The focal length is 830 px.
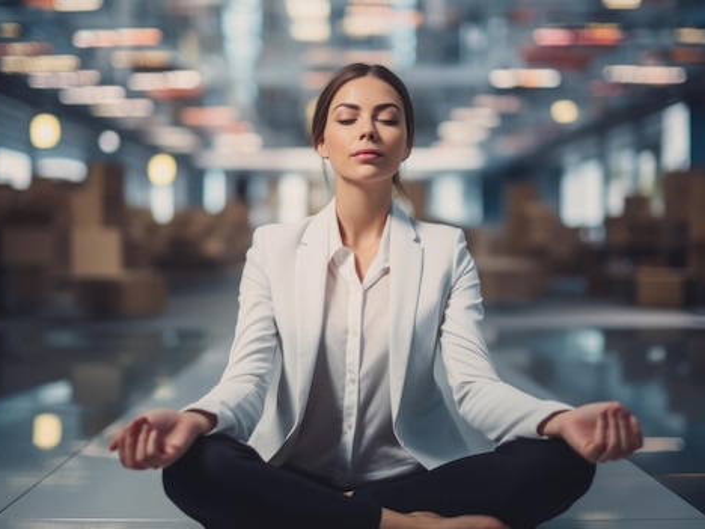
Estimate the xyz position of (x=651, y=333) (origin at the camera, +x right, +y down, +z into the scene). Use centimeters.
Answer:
(260, 60, 723)

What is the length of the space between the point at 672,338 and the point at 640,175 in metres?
16.0

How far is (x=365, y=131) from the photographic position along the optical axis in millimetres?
1783

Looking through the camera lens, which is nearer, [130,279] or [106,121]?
[130,279]

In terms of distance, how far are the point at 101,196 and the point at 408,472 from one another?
23.4 ft

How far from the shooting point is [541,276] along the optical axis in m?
11.7

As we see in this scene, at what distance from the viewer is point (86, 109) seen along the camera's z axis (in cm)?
2183

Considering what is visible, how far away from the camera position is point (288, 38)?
14.9 m

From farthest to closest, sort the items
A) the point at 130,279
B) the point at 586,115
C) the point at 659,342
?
the point at 586,115 → the point at 130,279 → the point at 659,342

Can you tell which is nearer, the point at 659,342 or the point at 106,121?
the point at 659,342

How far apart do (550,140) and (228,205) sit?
1339 cm

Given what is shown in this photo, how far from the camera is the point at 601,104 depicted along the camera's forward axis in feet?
66.9

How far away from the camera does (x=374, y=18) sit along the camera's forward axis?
42.9 ft

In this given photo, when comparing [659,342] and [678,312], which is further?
[678,312]

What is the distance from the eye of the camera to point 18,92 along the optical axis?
58.8 feet

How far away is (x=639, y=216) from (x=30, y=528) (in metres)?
10.5

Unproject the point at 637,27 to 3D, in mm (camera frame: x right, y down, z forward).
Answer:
(4203, -3482, 12266)

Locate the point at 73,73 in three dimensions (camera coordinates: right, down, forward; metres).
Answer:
(-5.59, -3.83, 16.73)

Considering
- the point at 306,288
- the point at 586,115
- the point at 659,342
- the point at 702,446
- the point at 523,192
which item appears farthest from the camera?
the point at 586,115

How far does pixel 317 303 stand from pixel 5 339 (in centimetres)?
565

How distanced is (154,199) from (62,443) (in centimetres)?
3244

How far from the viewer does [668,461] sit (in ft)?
9.51

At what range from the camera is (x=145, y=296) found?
902 centimetres
